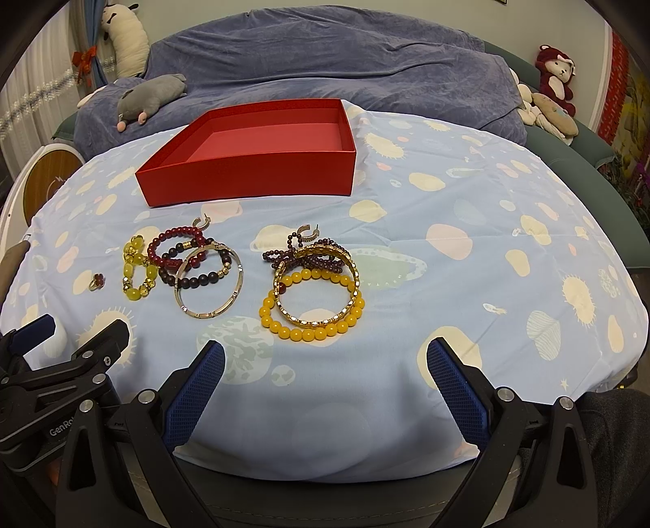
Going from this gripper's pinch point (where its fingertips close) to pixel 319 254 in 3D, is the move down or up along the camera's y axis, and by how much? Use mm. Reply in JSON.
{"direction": "up", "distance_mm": 50}

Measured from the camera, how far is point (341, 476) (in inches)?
4.00

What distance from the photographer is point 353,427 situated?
118 mm

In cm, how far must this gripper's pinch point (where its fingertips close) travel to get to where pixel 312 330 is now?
2.7

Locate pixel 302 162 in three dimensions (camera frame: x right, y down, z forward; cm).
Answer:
(-2.2, -10.1, 21.4)

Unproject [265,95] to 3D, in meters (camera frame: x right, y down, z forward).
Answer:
(-0.235, -0.688, 0.780)

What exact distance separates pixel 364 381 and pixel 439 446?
62 mm

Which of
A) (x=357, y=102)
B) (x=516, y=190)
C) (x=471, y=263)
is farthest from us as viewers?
(x=357, y=102)

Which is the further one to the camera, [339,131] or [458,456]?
[339,131]

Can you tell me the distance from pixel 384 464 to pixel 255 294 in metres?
0.138

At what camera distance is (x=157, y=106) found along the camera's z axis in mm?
767

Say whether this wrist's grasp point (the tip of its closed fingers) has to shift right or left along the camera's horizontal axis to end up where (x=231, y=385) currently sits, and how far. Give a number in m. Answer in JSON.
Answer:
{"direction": "left", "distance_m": 0.058}

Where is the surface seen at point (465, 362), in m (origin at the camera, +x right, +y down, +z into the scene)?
(0.090, 0.058, 0.139)

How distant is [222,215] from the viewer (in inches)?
8.91

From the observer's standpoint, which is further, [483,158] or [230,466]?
[483,158]

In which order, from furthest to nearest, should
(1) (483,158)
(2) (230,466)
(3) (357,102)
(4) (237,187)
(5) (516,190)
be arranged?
1. (3) (357,102)
2. (1) (483,158)
3. (5) (516,190)
4. (4) (237,187)
5. (2) (230,466)

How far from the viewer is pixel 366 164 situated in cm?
28.0

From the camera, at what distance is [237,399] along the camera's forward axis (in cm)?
12.7

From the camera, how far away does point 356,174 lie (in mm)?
269

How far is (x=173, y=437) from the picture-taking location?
0.056 m

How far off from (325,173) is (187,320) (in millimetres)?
174

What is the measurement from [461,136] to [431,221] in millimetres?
351

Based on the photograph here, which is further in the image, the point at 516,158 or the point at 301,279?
the point at 516,158

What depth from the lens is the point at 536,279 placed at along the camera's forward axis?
7.18 inches

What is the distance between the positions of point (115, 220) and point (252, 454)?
309 mm

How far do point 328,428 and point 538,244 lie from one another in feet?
0.944

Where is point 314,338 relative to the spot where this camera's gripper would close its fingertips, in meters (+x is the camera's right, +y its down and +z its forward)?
(-0.008, 0.004, 0.023)
